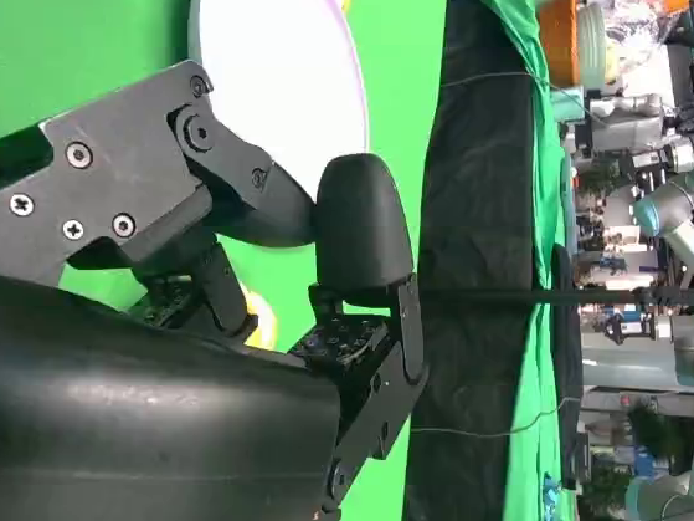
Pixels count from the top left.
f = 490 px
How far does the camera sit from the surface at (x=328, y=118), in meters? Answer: Somewhere near 0.397 m.
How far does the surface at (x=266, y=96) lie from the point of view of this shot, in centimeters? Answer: I'd estimate 33.2 cm.
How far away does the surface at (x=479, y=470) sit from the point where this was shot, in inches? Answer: 38.2 in, roughly.
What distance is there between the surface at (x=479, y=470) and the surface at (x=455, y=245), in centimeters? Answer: My estimate is 47.7 cm.
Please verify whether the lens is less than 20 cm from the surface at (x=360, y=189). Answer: Yes.
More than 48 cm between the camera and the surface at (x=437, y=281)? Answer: Yes.
